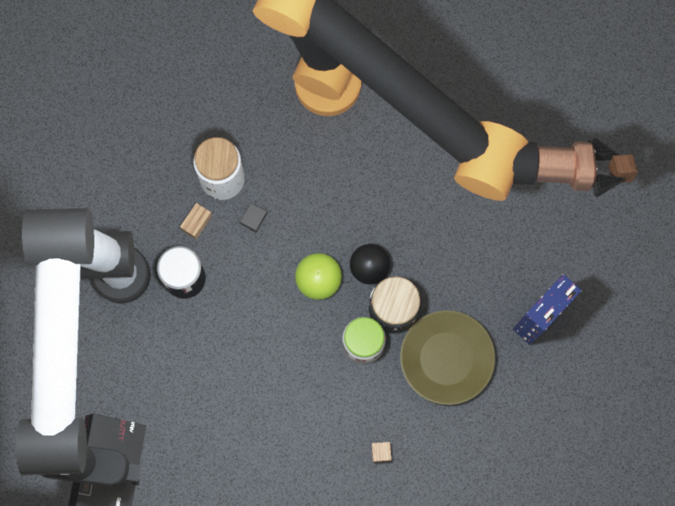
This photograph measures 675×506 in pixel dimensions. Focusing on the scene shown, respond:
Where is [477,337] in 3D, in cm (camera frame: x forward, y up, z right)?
(256.6, -14.8, 24.6)

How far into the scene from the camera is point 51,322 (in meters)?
1.97

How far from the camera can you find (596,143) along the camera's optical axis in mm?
2425

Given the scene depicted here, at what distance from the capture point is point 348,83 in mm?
2631

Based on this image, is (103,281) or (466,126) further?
(103,281)

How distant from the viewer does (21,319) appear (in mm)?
2583

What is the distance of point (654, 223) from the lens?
2.62 metres

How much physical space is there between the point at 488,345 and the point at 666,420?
33.6 centimetres

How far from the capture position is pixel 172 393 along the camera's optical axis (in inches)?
100.75

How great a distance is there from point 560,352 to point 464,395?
0.19 meters

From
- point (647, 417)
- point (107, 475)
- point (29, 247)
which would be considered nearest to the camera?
point (29, 247)

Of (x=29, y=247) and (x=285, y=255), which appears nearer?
(x=29, y=247)

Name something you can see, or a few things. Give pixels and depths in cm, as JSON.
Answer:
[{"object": "cube", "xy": [381, 452], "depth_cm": 251.1}, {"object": "jar", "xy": [363, 341], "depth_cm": 248.1}]

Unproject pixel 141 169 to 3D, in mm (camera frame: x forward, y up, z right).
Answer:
(2635, 149, -352)

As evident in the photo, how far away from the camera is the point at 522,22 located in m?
2.69

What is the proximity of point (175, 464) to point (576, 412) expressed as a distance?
701mm

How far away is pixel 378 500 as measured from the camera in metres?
2.52

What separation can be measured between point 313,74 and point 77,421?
2.558 feet
